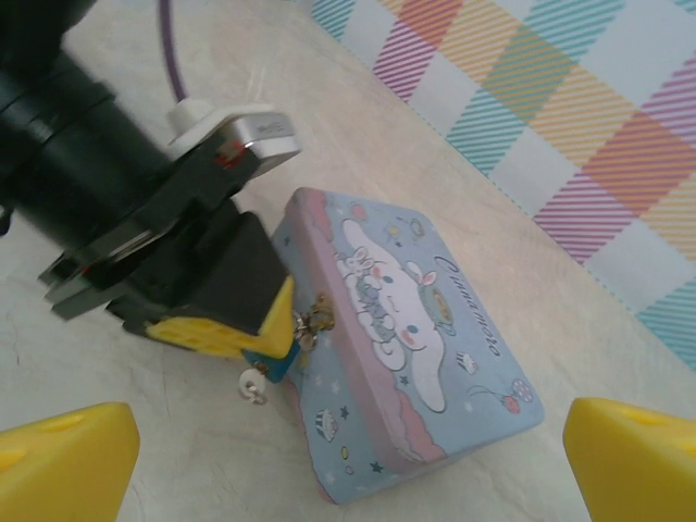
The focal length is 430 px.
| estimated 3D distance, the key at 253,382 to pixel 358,78 | 551 millimeters |
| the key at 253,382 depth (from camera) | 206 millimeters |
| pixel 295,333 range from camera | 236 millimeters |
| pixel 358,78 distance from lens | 640 millimeters |
| pixel 64,164 distance from viewpoint | 143 millimeters |
| pixel 202,25 or pixel 626,451 in front | Pixel 626,451 |
| real distance pixel 246,477 to pixel 293,29 | 647 millimeters |
| camera-to-pixel 246,477 distance | 243 millimeters |
